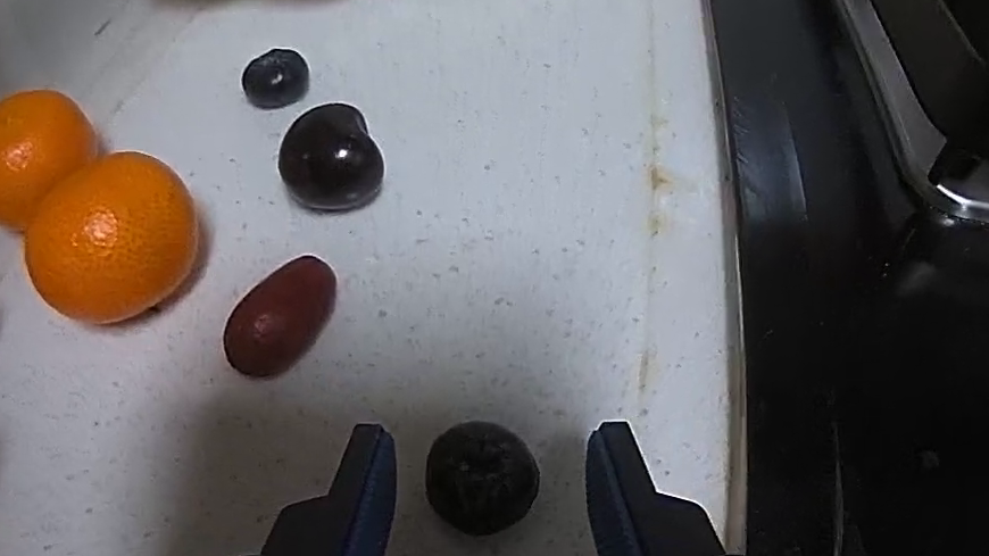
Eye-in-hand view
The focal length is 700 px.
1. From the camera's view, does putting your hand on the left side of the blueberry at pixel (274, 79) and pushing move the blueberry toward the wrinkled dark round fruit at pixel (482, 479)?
yes
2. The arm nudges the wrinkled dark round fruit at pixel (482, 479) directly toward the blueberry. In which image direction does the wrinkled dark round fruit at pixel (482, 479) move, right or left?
left
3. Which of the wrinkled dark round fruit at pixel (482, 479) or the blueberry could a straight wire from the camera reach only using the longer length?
the blueberry
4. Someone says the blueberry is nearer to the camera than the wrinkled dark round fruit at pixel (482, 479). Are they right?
no
